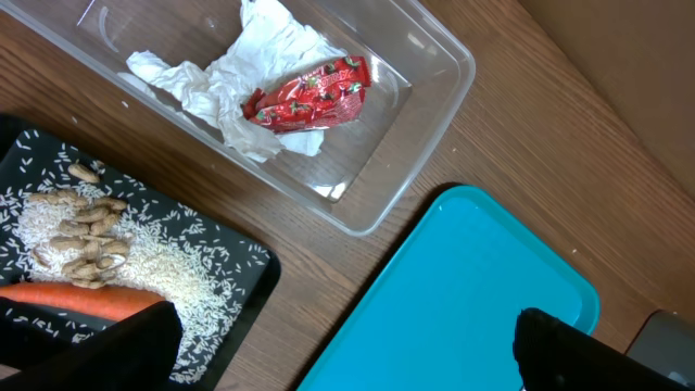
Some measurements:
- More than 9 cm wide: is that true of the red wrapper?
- no
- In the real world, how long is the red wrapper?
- It's about 11.6 cm long.
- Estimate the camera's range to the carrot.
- I'd say 32.0 cm.
